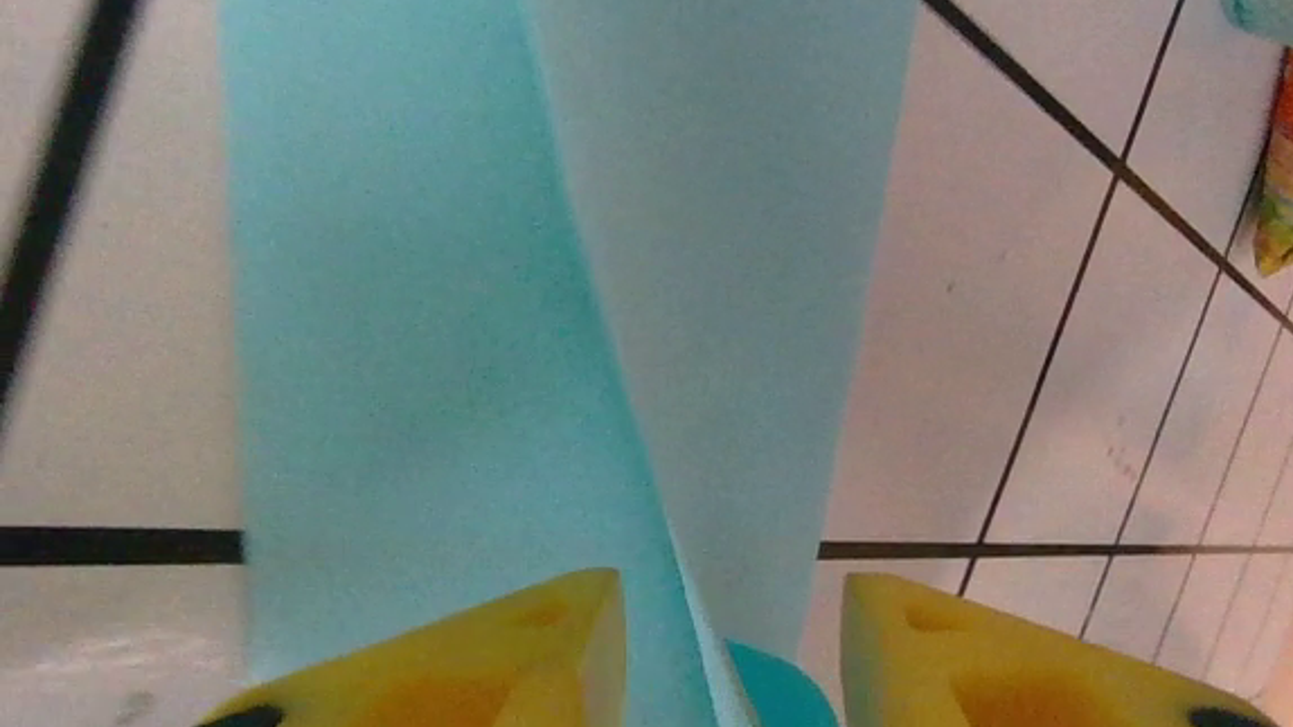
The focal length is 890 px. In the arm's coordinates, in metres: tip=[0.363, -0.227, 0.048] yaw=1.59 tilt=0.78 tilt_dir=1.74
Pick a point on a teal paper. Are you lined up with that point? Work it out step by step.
Teal paper: pixel (447, 446)
Spot straight below the gripper: (531, 474)
Offset right in the image ~ -0.012 m
Offset up in the image ~ 0.008 m
Image right, in the arm's axes = (cos(yaw), sin(yaw)) = (cos(1.59), sin(1.59)) = (-0.019, 1.000)
Image up, in the arm's axes = (-sin(yaw), cos(yaw)) = (-1.000, -0.019)
Move = offset right * image right + offset up * image up = -0.012 * (-0.019, 1.000) + 0.008 * (-1.000, -0.019) = (-0.008, -0.012) m
Target = tip + move = (0.363, -0.227) + (-0.008, -0.012) = (0.355, -0.239) m
Length of the move = sqrt((-0.008)**2 + (-0.012)**2) = 0.014 m
Lined up (within 0.02 m)? 0.014 < 0.02, so yes
